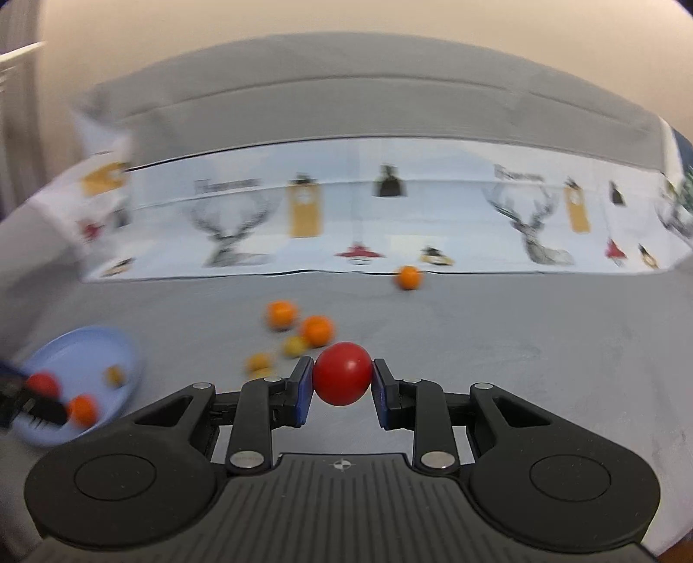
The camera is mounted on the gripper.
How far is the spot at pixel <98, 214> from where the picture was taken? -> 516 millimeters
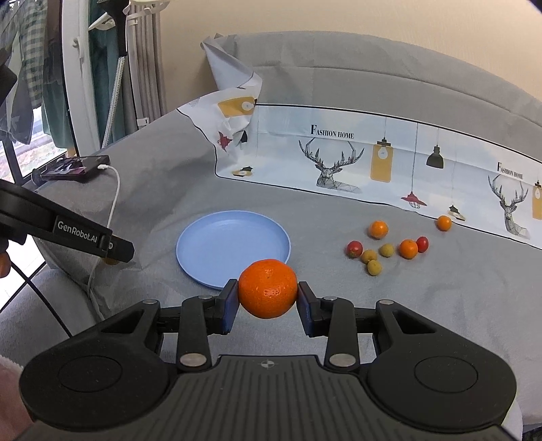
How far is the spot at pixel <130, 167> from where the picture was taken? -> 408 millimeters
